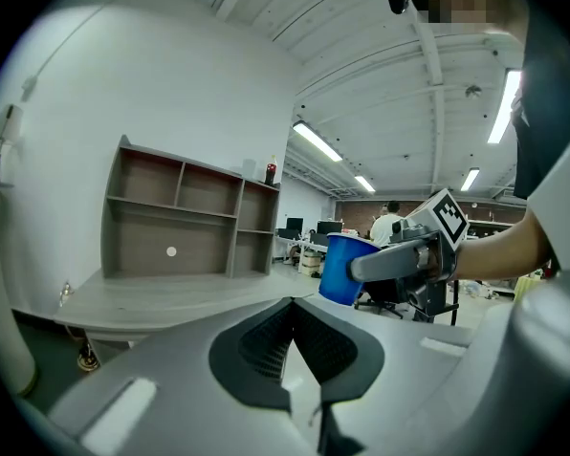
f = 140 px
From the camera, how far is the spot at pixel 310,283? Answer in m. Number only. 2.83
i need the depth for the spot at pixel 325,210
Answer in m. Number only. 5.48
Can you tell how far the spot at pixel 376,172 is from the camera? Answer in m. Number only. 3.47
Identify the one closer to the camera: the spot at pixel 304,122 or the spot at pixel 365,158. spot at pixel 304,122
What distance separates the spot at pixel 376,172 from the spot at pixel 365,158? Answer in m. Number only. 0.82
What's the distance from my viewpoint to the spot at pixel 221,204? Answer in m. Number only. 0.82
